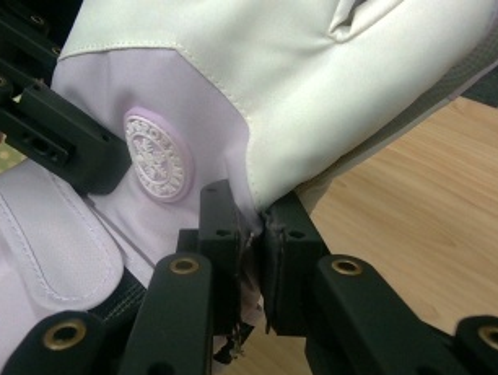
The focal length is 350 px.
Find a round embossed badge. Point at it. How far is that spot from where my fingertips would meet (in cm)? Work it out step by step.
Where the fingertips would meet: at (237, 222), depth ~ 11.2 cm
Round embossed badge: at (157, 155), depth ~ 10.8 cm
Ahead = object depth - fingertip depth = 10.8 - 11.2 = -0.4 cm
Right of the fingertips ~ -2.5 cm
Down from the fingertips ~ -2.1 cm
Distance = sqrt(ahead**2 + right**2 + down**2) = sqrt((-0.4)**2 + (-2.5)**2 + (-2.1)**2) = 3.3 cm
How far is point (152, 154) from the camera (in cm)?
10.8
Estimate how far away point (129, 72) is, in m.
0.099
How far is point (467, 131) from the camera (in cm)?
35.5
